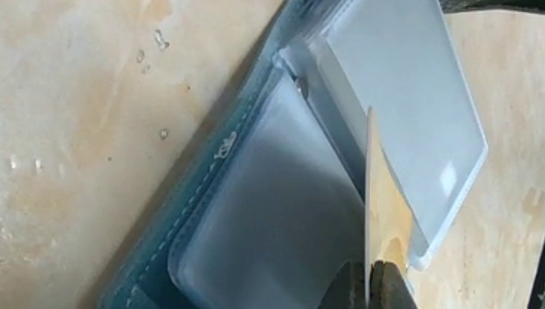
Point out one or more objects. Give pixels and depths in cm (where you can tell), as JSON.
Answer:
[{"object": "holder", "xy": [174, 299], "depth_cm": 12.9}, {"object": "card", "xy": [370, 185]}]

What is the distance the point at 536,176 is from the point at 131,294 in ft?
1.033

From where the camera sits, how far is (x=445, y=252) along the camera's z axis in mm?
258

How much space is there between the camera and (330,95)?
16.9 cm

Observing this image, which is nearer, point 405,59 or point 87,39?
point 87,39

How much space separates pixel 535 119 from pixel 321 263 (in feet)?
0.853

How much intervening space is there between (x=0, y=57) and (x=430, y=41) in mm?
130

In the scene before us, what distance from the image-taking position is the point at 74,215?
120 mm

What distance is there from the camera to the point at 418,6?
194mm

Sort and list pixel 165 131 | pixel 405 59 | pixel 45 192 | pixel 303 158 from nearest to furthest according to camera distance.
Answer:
1. pixel 45 192
2. pixel 165 131
3. pixel 303 158
4. pixel 405 59

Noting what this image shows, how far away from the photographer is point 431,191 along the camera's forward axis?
0.210m

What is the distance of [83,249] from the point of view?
0.121m

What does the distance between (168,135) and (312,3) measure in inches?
2.30

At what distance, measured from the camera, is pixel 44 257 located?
11.5 centimetres

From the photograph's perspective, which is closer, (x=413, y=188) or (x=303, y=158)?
(x=303, y=158)

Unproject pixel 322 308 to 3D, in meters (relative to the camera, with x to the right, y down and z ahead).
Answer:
(0.009, 0.026, 0.110)

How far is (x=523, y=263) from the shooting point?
34.8 centimetres

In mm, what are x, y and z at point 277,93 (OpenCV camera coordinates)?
(2, -14, 153)
